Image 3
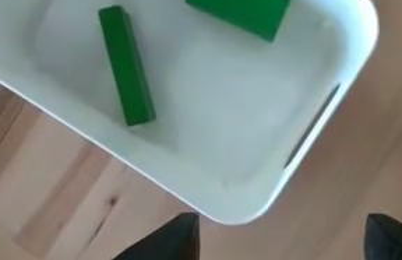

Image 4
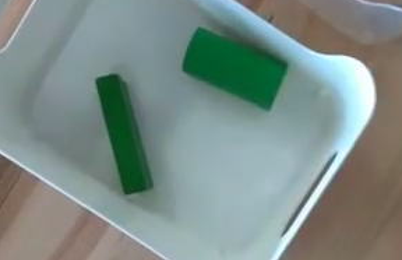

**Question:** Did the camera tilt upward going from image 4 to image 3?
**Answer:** no

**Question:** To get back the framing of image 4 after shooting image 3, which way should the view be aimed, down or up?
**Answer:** up

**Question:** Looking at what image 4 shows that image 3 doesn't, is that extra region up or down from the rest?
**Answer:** up

